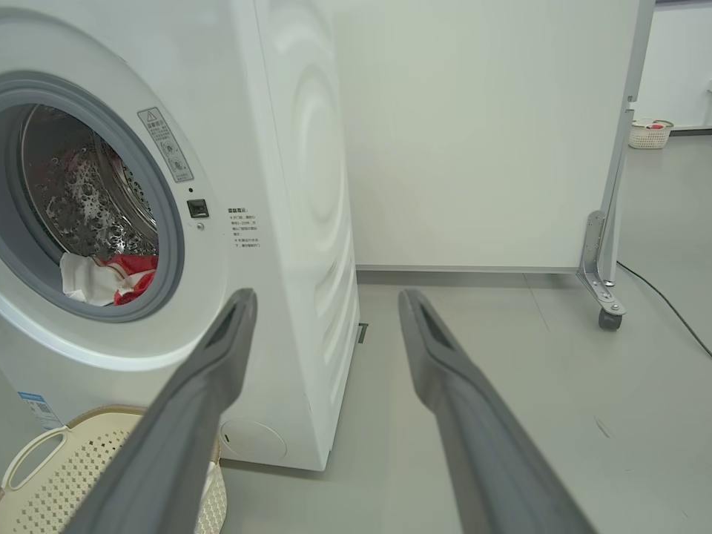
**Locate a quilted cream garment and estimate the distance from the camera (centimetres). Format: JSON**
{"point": null, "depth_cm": null}

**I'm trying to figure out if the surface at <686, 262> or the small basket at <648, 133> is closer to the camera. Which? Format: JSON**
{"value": "surface at <686, 262>"}

